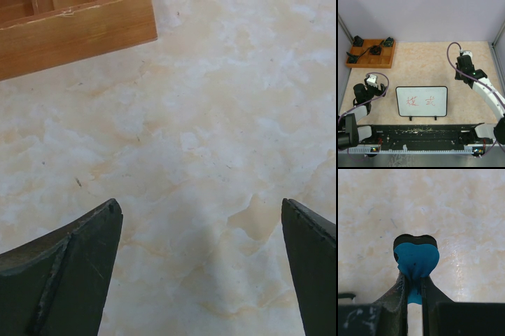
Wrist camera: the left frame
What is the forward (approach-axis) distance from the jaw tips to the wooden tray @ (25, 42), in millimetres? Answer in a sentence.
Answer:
The fingertips would come level with the wooden tray @ (25, 42) after a forward move of 149 millimetres.
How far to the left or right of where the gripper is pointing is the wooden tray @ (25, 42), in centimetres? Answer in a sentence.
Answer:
The horizontal offset in the image from the tool tip to the wooden tray @ (25, 42) is 14.0 centimetres left.
